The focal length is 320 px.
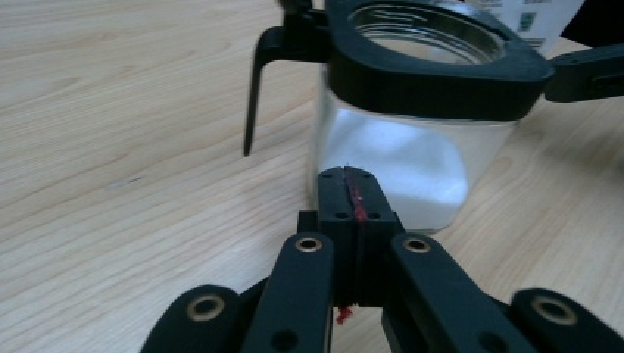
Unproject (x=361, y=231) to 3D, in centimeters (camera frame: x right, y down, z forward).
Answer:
(1.2, 1.3, 7.8)

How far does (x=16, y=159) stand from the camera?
0.161 metres

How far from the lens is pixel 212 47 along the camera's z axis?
0.875 ft

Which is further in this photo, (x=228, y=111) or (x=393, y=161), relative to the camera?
(x=228, y=111)

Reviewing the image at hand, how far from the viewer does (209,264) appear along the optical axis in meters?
0.132

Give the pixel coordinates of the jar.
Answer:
(411, 125)

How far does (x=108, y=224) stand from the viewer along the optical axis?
140mm

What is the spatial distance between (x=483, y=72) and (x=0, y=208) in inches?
7.86

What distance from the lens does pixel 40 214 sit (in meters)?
0.141

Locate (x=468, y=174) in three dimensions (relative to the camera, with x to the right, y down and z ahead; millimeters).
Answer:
(63, -1, 128)

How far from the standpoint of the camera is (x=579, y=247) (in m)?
0.155

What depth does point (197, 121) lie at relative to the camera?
0.197 meters

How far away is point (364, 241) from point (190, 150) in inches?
5.18

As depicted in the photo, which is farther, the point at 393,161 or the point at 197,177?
the point at 197,177

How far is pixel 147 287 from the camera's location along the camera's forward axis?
12.3 centimetres

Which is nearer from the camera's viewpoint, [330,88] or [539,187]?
[330,88]

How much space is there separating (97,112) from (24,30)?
144 mm

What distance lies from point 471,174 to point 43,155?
8.18 inches
